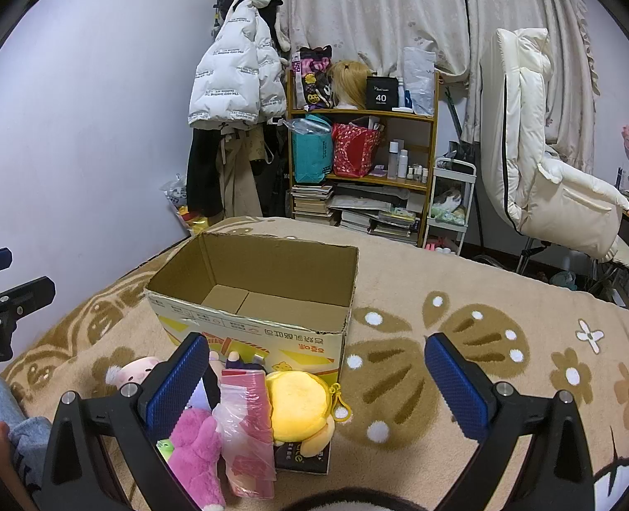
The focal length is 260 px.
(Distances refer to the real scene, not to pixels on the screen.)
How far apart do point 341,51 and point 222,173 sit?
89.0 cm

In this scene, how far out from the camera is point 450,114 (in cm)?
104.3

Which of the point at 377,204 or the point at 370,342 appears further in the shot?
the point at 377,204

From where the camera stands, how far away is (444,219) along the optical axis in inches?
40.09

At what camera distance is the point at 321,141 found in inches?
42.24

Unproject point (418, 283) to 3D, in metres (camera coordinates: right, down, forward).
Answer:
(0.192, 0.052, 0.445)

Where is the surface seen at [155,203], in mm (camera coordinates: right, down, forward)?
(-838, -277, 1145)

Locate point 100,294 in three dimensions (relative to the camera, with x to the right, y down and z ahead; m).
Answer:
(-0.481, 0.083, 0.420)

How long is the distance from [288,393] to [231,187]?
118.4cm

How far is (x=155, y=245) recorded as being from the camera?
4.016ft

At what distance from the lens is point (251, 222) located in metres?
0.722

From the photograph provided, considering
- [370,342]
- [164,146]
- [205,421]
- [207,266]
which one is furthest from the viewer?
[164,146]

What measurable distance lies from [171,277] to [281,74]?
42.86 inches

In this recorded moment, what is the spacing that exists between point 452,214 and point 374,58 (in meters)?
0.868

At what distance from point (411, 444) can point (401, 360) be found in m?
0.117

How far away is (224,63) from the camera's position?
0.769 m

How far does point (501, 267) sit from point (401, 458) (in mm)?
1182

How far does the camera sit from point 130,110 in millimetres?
839

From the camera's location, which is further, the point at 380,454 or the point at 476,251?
the point at 476,251

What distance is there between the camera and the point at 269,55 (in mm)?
886

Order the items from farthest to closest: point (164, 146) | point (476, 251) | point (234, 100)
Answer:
point (476, 251) → point (164, 146) → point (234, 100)

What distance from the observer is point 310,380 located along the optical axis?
242 mm

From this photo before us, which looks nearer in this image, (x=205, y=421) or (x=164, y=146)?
(x=205, y=421)
